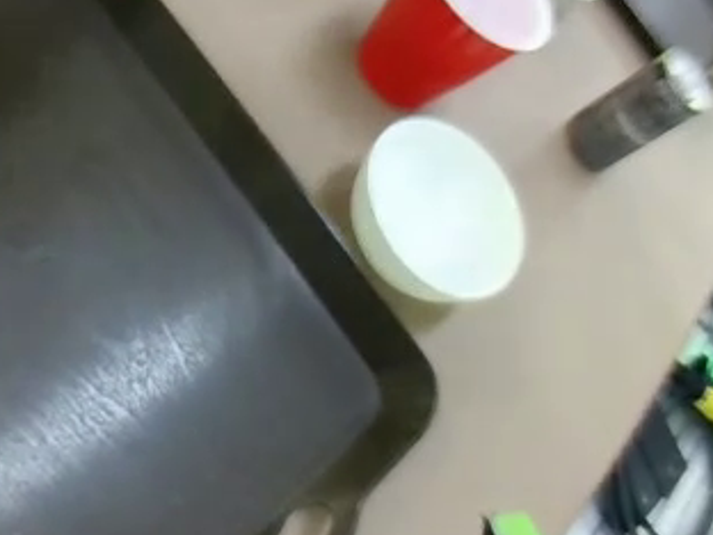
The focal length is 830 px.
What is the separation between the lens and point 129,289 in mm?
404

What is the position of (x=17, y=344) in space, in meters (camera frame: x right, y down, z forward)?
(-0.156, 0.037, 0.361)

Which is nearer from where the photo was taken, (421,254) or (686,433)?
(421,254)

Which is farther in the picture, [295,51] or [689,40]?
[689,40]

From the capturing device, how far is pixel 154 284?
41.3 cm

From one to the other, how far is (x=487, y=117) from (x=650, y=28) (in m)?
0.312

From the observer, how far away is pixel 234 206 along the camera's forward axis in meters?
0.455

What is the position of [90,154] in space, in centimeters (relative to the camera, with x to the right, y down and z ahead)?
(-13.9, -6.0, 41.6)

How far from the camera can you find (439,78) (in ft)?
1.744

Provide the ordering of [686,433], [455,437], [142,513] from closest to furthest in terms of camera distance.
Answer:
[142,513] → [455,437] → [686,433]

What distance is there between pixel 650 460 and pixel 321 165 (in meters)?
0.511

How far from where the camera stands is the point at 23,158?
0.393m

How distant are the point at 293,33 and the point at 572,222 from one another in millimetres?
258

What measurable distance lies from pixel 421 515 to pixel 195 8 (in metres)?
0.343

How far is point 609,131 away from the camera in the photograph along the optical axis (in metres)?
0.628

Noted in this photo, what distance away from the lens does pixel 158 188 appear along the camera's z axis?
433mm

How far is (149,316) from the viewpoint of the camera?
0.406 meters

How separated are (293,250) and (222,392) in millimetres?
92

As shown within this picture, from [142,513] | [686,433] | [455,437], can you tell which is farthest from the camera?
[686,433]

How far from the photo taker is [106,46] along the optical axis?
0.444m

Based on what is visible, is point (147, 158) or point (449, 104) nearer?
point (147, 158)

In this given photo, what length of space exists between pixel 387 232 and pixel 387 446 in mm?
117

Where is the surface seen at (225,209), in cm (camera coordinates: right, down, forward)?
(-7.2, -3.2, 45.1)
